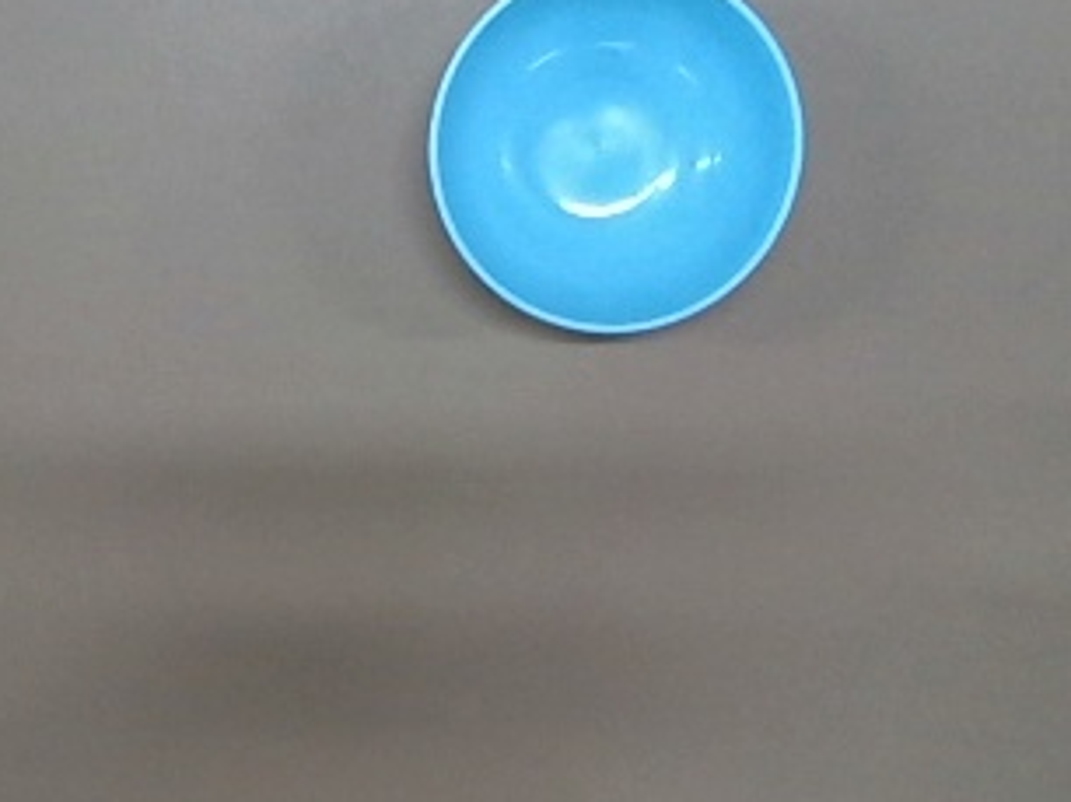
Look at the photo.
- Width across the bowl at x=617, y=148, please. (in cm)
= 13.6
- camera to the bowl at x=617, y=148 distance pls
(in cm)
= 52.6
